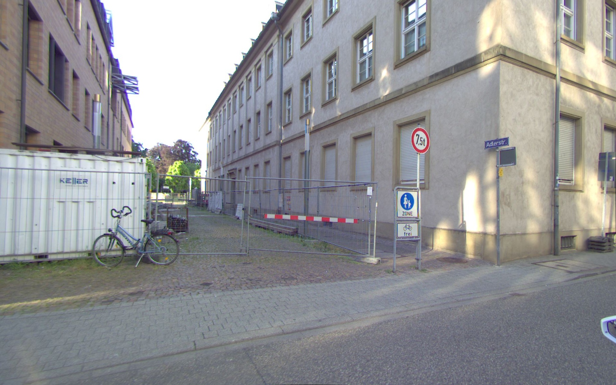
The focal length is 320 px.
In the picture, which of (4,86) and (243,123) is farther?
(243,123)

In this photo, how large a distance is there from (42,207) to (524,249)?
1183cm

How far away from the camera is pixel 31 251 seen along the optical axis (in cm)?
683

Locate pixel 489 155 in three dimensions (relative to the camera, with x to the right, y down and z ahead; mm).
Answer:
(4556, -967, 8047)

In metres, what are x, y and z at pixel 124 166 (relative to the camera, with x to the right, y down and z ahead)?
(-4.45, -0.64, 7.54)

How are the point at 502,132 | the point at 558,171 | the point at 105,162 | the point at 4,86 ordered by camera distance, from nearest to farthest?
the point at 105,162, the point at 502,132, the point at 4,86, the point at 558,171

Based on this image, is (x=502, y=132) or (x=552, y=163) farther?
(x=552, y=163)

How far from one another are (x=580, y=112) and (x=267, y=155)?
17.3 meters

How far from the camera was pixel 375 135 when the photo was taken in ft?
39.9

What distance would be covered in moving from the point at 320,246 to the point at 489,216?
4.49 metres

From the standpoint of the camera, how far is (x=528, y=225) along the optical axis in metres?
8.65

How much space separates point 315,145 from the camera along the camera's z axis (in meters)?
16.8

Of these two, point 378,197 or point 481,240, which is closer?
point 481,240

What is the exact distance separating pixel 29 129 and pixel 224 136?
26.5m

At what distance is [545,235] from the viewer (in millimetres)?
9041

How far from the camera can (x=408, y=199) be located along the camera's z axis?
23.5 feet

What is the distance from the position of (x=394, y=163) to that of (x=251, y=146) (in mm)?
17341

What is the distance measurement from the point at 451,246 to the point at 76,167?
9.67 meters

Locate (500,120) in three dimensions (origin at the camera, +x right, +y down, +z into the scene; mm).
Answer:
(4799, -1805, 7989)

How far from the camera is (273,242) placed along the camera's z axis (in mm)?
9796

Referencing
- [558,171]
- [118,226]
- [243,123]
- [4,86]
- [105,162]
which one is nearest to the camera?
[118,226]

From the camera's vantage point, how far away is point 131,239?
6.77 m

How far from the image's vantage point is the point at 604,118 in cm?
1083
